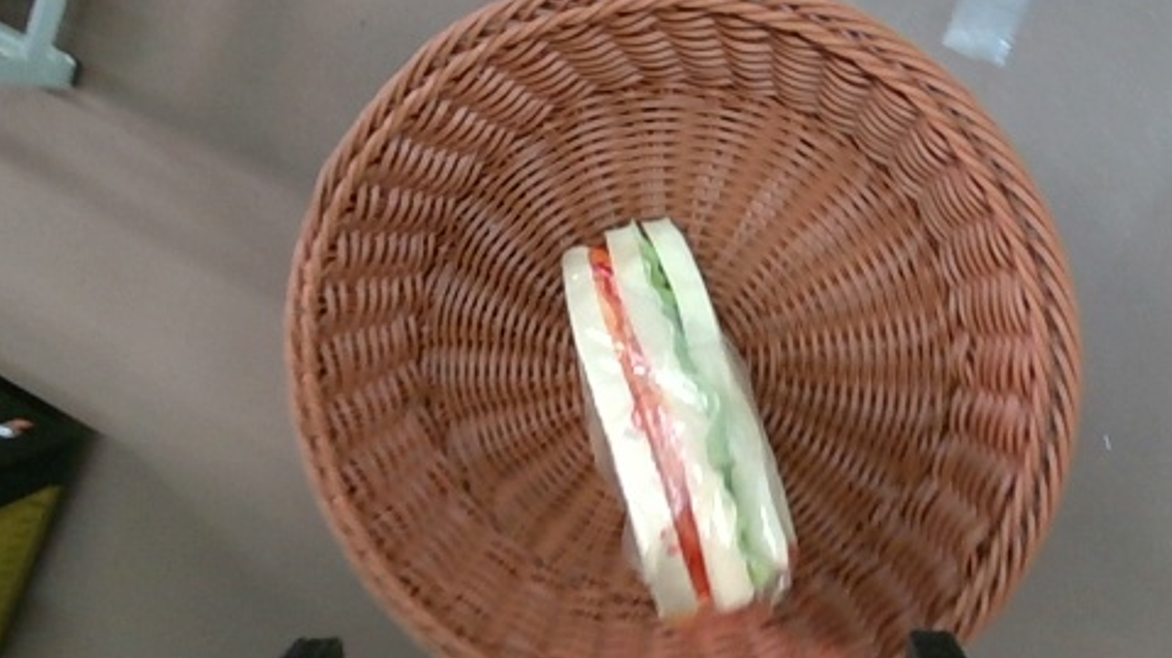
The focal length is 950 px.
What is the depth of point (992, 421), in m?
0.354
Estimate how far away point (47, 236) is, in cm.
43.0
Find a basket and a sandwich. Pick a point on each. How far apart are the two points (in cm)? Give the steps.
Basket: at (451, 260), depth ~ 39.6 cm
Sandwich: at (676, 424), depth ~ 31.0 cm
Difference in the image plane ~ 11.1 cm
Depth difference = 39.6 - 31.0 = 8.6 cm
Distance = sqrt(difference in the image plane**2 + depth difference**2) = sqrt(11.1**2 + 8.6**2) = 14.0 cm
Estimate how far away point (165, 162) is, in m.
0.418
